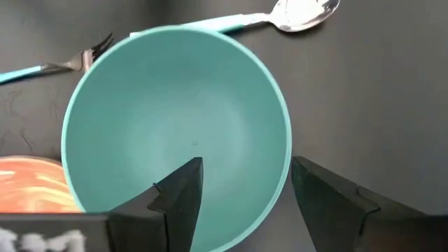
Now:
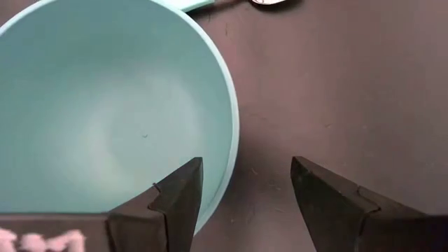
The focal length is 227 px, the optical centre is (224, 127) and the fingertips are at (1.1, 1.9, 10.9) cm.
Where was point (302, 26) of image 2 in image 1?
[320, 47]
